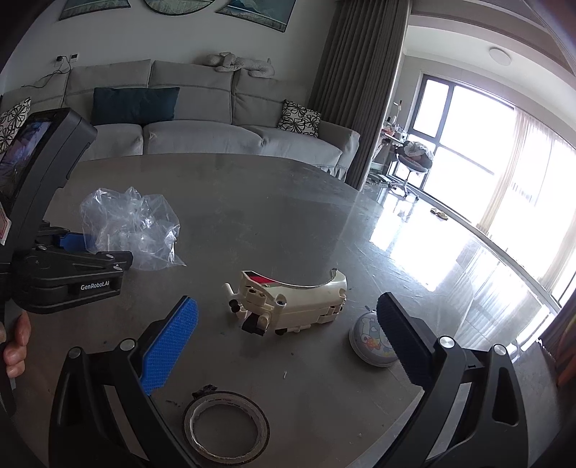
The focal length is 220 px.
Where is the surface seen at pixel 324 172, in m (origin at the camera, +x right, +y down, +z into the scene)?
(0.120, -0.206, 0.687)

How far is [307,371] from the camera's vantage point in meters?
0.144

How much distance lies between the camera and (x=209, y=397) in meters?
0.097

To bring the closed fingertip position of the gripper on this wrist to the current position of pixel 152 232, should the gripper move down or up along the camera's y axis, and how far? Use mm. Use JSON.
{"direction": "up", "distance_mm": 41}

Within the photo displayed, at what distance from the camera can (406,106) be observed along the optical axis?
2.886m

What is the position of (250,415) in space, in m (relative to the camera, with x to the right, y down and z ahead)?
(-0.023, 0.110, 0.102)

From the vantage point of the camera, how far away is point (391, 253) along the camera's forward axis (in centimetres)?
33.4

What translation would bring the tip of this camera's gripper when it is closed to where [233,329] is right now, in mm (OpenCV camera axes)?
(-44, 37, 33)

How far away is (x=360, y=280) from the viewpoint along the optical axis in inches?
10.02

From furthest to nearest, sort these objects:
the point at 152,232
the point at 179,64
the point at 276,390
the point at 179,64 → the point at 152,232 → the point at 276,390

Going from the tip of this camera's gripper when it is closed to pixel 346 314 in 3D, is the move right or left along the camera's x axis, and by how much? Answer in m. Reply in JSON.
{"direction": "right", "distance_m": 0.057}

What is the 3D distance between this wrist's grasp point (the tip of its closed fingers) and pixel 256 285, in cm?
3.8

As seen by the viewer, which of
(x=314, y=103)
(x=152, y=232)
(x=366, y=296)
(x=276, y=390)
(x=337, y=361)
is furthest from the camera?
(x=314, y=103)

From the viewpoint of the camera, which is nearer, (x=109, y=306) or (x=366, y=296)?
(x=109, y=306)

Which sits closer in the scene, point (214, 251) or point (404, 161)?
point (214, 251)

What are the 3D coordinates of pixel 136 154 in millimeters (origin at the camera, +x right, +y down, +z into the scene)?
(-760, -419, 873)

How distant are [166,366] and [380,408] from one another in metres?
0.153

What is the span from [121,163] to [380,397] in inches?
24.55

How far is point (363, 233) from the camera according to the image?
0.373 meters

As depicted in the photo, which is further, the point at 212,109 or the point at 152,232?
the point at 212,109

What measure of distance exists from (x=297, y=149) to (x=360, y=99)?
3.344 ft

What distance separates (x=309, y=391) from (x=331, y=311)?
0.242ft

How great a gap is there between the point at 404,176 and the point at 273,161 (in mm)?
3417

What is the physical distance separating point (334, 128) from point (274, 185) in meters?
1.659

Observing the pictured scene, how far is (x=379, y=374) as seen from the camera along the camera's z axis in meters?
0.148

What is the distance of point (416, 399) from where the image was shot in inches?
5.01

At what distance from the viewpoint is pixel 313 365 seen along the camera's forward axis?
14.9 centimetres
